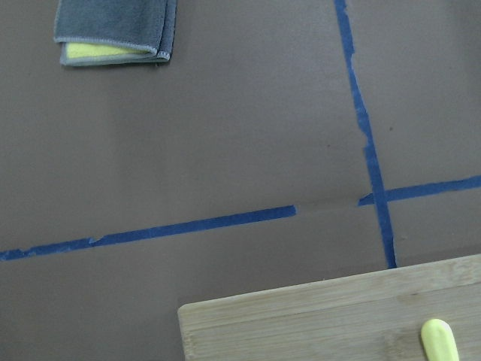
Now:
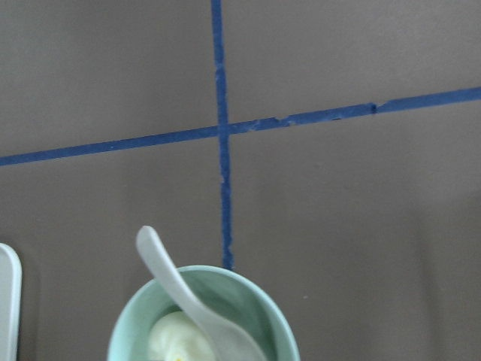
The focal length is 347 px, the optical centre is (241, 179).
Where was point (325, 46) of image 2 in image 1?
[58, 185]
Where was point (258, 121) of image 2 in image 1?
[7, 252]
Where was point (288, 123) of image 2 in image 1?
[30, 254]
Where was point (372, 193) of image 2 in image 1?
[91, 315]
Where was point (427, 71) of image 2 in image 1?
[132, 211]
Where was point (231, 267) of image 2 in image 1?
out of view
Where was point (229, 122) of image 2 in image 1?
out of view
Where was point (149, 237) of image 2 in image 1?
out of view
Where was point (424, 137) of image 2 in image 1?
[129, 267]
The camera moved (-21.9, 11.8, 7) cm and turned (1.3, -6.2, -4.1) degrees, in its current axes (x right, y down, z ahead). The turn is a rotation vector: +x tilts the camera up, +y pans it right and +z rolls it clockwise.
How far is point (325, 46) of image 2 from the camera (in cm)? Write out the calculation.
Match in image 1: (58, 185)
Lens distortion: small
Without the rotation = (58, 185) rotated by (-1.3, 6.2, 4.1) degrees = (103, 181)
Shift in x = 103 - 325 = -222 px
Pixels from centre = 103 - 241 = -138 px
Depth = (focal length × move right - pixels from centre × move ahead) / shift = (347 × (-21.9) - (-138) × 7) / (-222) = (-7599.3 - (-966)) / (-222) = -6633.3 / (-222) = 29.9 cm
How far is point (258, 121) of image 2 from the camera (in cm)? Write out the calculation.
Match in image 1: (7, 252)
Lens distortion: small
Without the rotation = (7, 252) rotated by (-1.3, 6.2, 4.1) degrees = (53, 241)
Shift in x = 53 - 258 = -205 px
Pixels from centre = 53 - 241 = -188 px
Depth = (focal length × move right - pixels from centre × move ahead) / shift = (347 × (-21.9) - (-188) × 7) / (-205) = (-7599.3 - (-1316)) / (-205) = -6283.3 / (-205) = 30.7 cm
